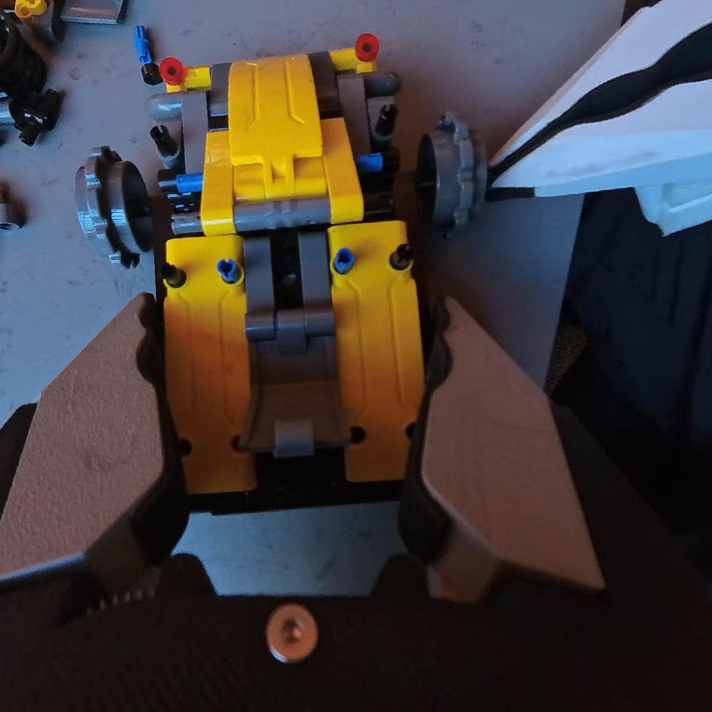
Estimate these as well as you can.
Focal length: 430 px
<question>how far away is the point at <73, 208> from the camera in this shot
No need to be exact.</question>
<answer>15 cm</answer>
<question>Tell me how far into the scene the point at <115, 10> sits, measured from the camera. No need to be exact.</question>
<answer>15 cm</answer>
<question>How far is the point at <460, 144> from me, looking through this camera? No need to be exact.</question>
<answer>13 cm</answer>
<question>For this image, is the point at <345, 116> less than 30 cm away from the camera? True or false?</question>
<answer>true</answer>
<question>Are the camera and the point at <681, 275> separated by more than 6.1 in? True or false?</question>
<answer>true</answer>
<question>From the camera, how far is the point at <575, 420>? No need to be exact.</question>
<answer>9 cm</answer>
